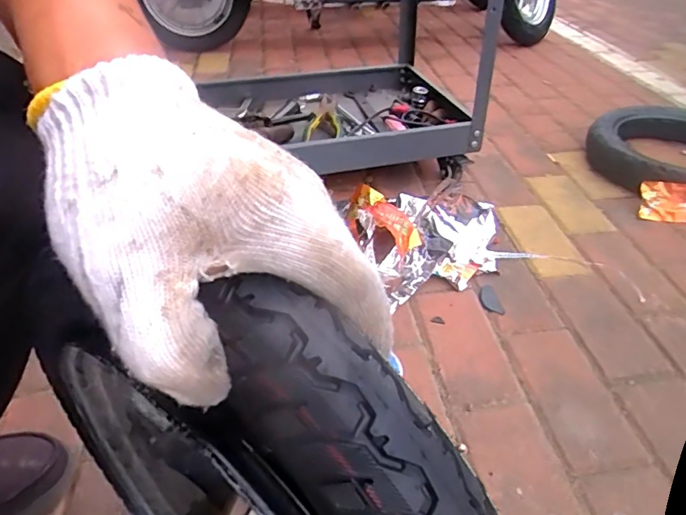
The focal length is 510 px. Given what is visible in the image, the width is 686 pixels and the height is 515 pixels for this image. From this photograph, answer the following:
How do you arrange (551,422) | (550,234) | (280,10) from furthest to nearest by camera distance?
(280,10) → (550,234) → (551,422)

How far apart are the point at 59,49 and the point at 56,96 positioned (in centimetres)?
1.9

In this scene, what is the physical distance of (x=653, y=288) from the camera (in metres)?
0.745

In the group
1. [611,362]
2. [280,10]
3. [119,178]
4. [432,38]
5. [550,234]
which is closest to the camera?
[119,178]

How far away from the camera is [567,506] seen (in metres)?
0.487

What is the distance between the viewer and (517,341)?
659 millimetres

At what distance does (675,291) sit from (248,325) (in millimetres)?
786

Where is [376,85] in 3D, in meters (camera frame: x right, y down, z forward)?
(0.081, -0.415, 1.231)

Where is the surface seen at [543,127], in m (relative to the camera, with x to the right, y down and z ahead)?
(0.496, -0.323, 1.239)

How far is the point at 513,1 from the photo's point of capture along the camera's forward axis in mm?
1815

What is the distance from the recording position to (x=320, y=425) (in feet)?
0.534

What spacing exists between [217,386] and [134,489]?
278 mm

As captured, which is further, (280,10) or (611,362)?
(280,10)

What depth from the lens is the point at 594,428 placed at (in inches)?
21.99

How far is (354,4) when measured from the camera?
5.265 ft

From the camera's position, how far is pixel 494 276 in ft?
2.502

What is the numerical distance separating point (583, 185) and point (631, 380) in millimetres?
495

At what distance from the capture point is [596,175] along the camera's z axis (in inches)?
39.47

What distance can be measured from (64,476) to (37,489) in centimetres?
3.9

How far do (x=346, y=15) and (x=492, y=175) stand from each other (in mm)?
1380

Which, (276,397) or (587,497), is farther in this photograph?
(587,497)

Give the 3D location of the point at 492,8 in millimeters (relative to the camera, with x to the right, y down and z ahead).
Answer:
(602, -1002, 2024)

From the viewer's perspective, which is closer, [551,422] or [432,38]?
[551,422]
